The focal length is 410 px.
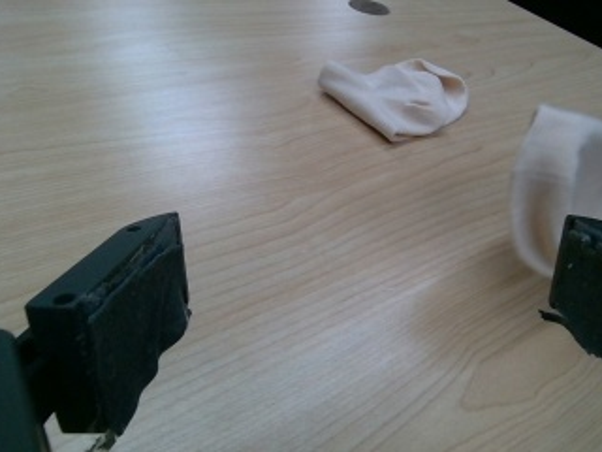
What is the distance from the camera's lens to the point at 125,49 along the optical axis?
0.321 m

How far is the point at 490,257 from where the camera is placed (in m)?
0.215

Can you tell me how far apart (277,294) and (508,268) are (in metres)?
0.125

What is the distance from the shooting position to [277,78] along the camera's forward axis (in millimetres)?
320

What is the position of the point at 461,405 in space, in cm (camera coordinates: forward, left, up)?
(15.8, -6.4, -7.2)

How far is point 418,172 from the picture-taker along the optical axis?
0.259 m

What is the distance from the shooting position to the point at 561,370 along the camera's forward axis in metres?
0.173

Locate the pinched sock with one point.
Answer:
(559, 183)

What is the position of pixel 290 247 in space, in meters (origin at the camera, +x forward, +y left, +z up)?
(0.204, 0.005, -0.011)

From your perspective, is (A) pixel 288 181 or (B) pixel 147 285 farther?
(A) pixel 288 181

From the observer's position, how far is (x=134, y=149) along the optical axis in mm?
241

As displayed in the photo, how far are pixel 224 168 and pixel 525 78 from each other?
12.84 inches

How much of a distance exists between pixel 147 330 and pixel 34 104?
24.3 centimetres

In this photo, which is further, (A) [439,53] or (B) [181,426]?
(A) [439,53]

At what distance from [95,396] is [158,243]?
1.14 inches

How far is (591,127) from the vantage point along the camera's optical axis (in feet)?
0.500

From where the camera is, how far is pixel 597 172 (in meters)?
0.161

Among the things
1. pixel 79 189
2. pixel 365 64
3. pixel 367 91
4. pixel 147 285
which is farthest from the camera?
pixel 365 64
